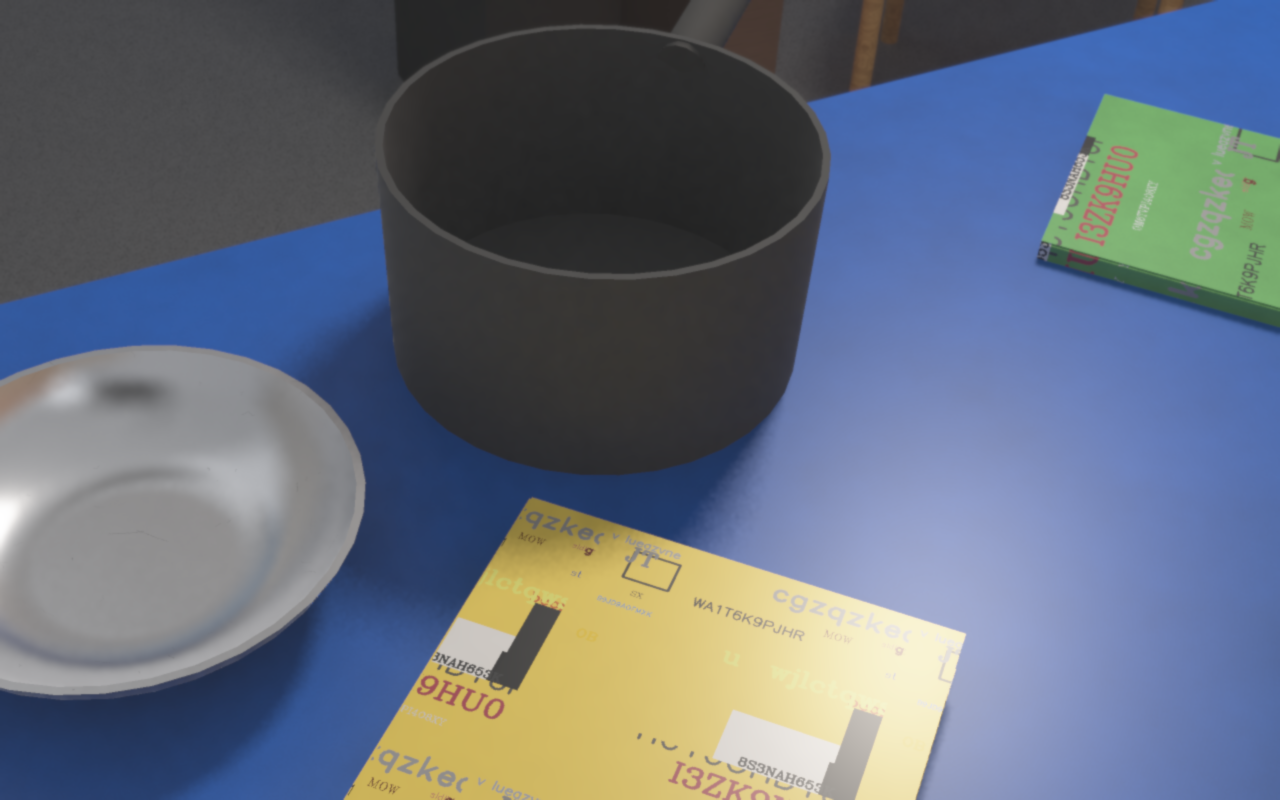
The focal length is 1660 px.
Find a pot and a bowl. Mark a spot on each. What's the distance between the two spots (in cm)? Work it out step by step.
Pot: pixel (600, 198), depth ≈ 73.6 cm
Bowl: pixel (162, 516), depth ≈ 59.2 cm
Offset in the image plane ≈ 20.1 cm
Depth offset = 73.6 - 59.2 = 14.4 cm
Distance = sqrt(offset in the image plane^2 + depth offset^2) = sqrt(20.1^2 + 14.4^2) = 24.7 cm
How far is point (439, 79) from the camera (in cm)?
66.0
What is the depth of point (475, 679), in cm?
52.6
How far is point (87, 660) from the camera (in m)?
0.542
